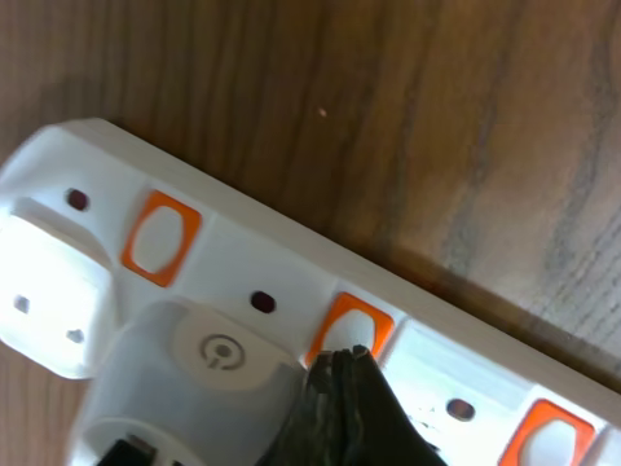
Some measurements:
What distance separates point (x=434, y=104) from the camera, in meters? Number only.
0.099

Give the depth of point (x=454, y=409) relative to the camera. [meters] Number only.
0.100

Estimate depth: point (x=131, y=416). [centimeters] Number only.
7.9

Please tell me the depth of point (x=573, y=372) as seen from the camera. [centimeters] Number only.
10.8

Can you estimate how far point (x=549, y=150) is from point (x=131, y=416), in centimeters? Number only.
10.6

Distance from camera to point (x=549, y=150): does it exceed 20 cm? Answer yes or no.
no

